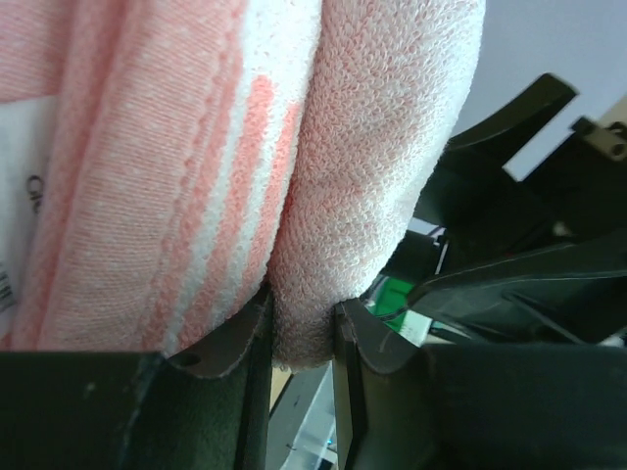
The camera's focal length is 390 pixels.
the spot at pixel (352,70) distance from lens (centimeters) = 9.9
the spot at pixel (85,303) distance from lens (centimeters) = 7.5
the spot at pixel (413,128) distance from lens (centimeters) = 10.6
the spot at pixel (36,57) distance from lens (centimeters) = 5.8
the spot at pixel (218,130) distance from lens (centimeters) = 8.3
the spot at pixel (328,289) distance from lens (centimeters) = 12.0
